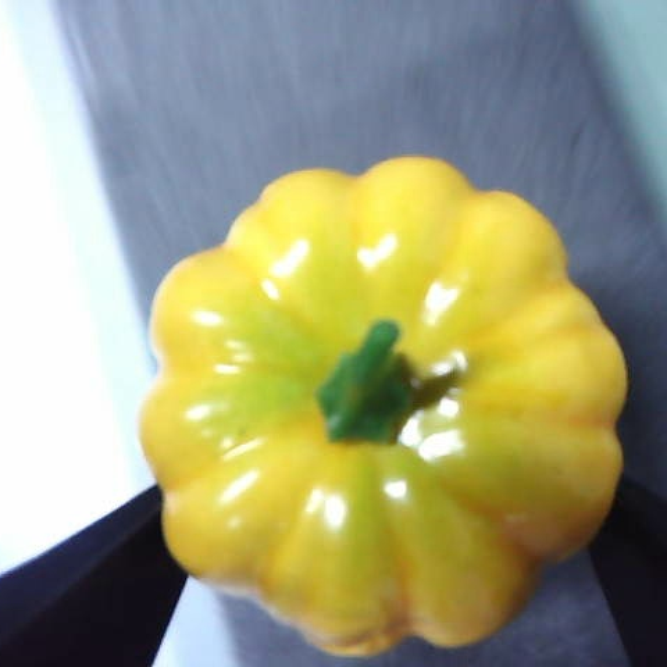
For a straight-on approach to the glossy yellow-orange ribbed pumpkin near <382, 403>, what lateral and vertical repositioning does the gripper need first?
Roughly 0.2 centimetres to the left and 3.0 centimetres up.

Find the depth of the glossy yellow-orange ribbed pumpkin near <382, 403>.
Looks like 9.0 centimetres.

